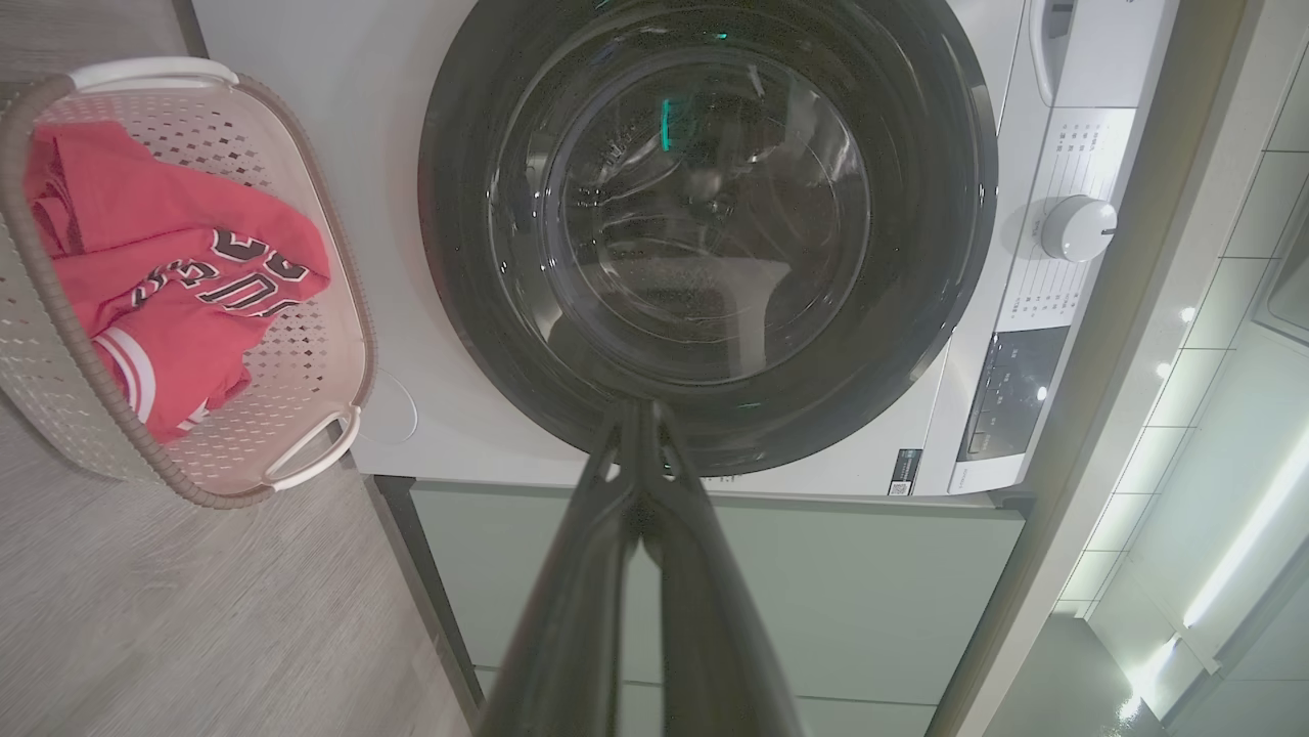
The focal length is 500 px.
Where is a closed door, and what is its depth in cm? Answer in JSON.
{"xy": [707, 226], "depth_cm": 49.2}
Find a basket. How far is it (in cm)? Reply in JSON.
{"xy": [303, 358], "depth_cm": 50.0}
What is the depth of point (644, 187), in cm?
48.7
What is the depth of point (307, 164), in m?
0.429
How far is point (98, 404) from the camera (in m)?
0.288
